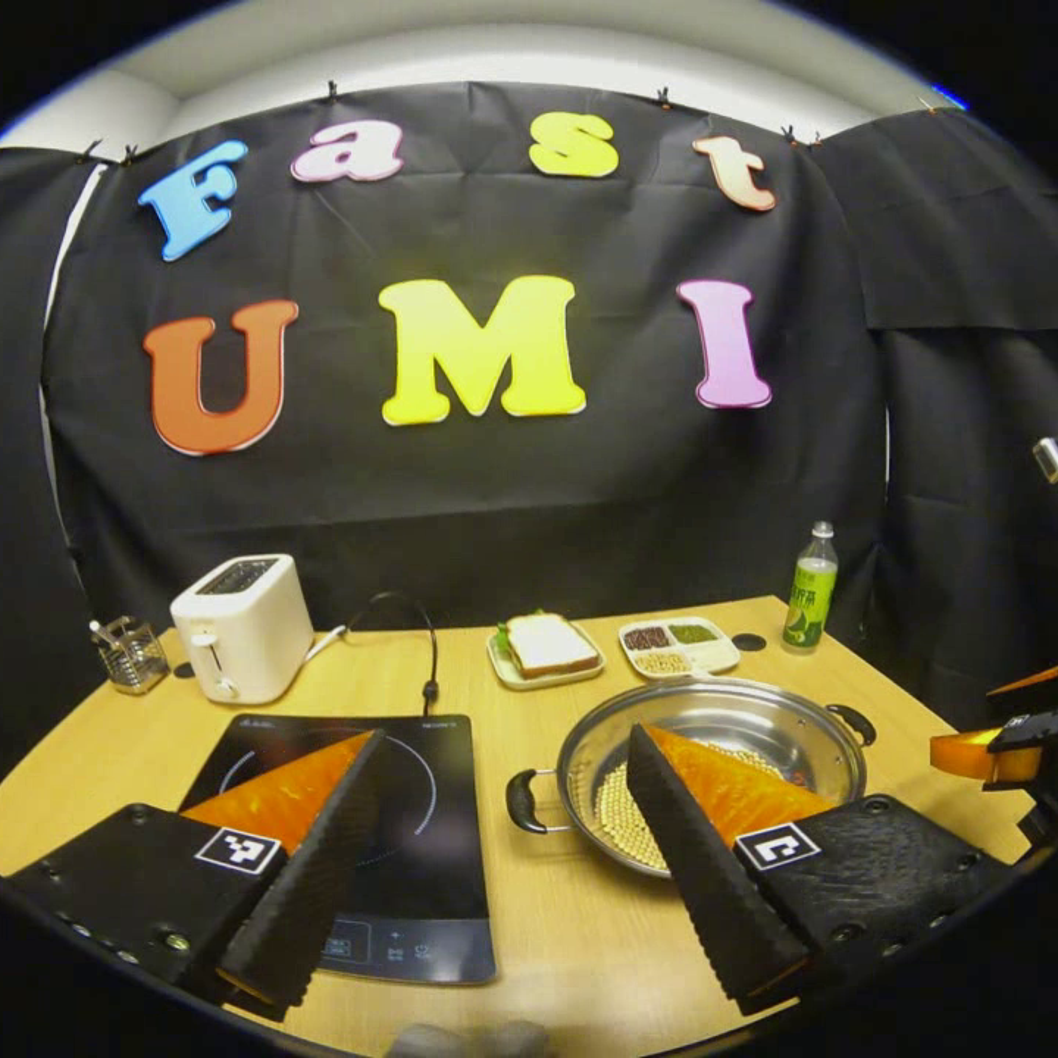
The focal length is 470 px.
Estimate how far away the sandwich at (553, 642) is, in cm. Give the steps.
Actual size ≈ 10.4 cm
Edges: (508, 650), (585, 637)
Size in the image = √((585 − 508)² + (650 − 637)²) = 78 px
Distance from the camera = focal length × actual size / size in the image = 470 × 10.4 / 78 = 62.7 cm
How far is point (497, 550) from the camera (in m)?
0.80
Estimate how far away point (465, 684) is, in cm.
57.5
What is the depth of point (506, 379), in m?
0.76
